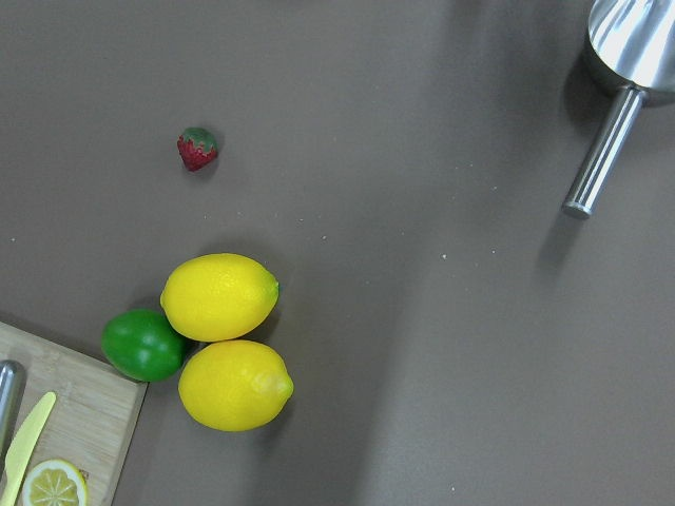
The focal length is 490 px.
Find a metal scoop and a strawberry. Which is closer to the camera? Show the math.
Metal scoop: at (629, 53), depth ≈ 34.4 cm
Strawberry: at (197, 148), depth ≈ 39.7 cm
Compare the depths: 34.4 < 39.7
Closer: metal scoop
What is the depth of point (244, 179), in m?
0.417
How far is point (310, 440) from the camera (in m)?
0.389
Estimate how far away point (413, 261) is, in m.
0.385
